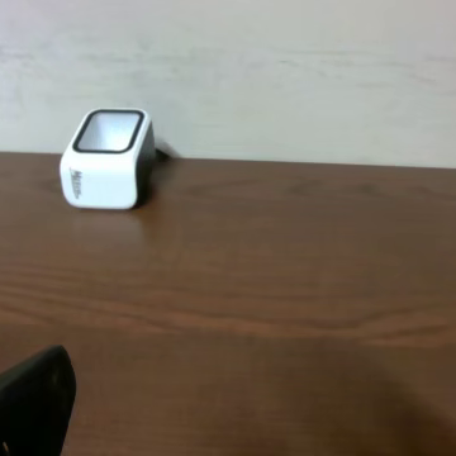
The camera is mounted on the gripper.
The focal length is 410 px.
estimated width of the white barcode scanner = 107 mm
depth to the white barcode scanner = 460 mm
